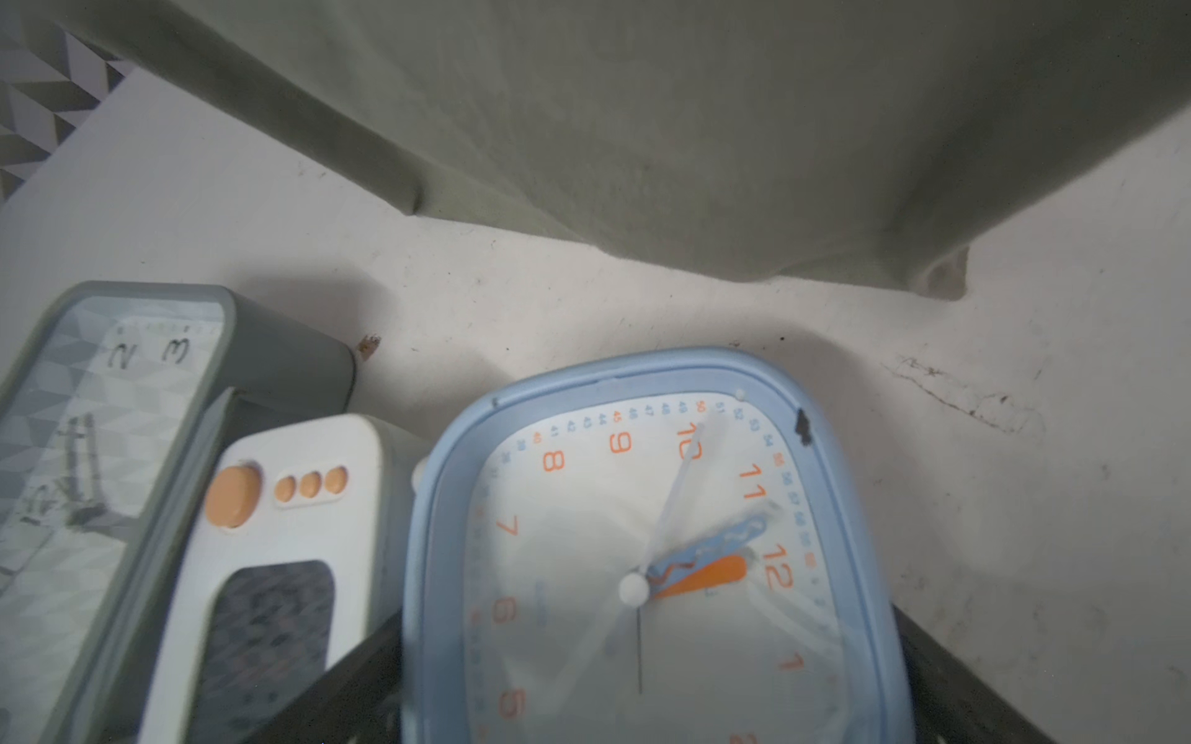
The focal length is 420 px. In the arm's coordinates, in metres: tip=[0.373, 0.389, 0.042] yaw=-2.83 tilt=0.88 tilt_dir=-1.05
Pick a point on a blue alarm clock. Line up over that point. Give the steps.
Blue alarm clock: pixel (643, 547)
Spot straight below the gripper: (613, 619)
Gap right in the image ≈ 0.010 m
Gap up in the image ≈ 0.014 m
Image right, in the arm's axes = (cos(yaw), sin(yaw)) = (cos(-2.83), sin(-2.83)) = (-0.952, -0.307)
Image up, in the arm's axes = (-sin(yaw), cos(yaw)) = (0.307, -0.952)
Move = gap right × image right + gap up × image up = 0.010 × (-0.952, -0.307) + 0.014 × (0.307, -0.952) = (-0.005, -0.016) m
New position = tip + move = (0.373, 0.389) + (-0.005, -0.016) = (0.368, 0.373) m
Distance to move = √((-0.005)² + (-0.016)²) = 0.017 m
Lined up before the move (within 0.02 m)? 0.017 < 0.02, so yes
